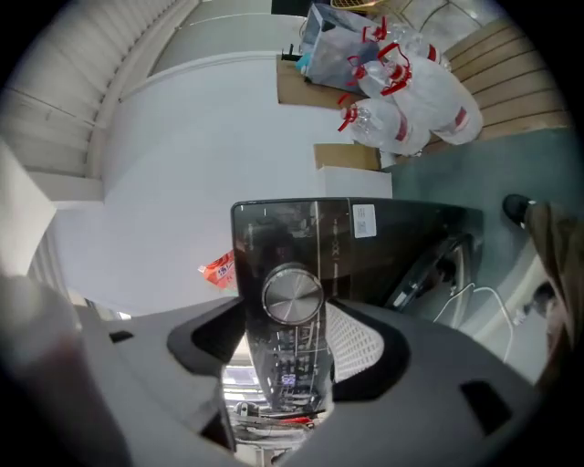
### What distance is pixel (349, 292) from the camera at?
About 15.9 centimeters from the camera.

### How far is pixel (175, 232) from where the picture was taken?
Looks like 81.9 centimeters.

### Between the round silver dial at (293, 295) and the glossy black control panel at (273, 232), what's the distance?
Around 7.1 centimeters, point to point.

### Given pixel (215, 116) and pixel (329, 275), return the one closer to the camera.
That's pixel (329, 275).

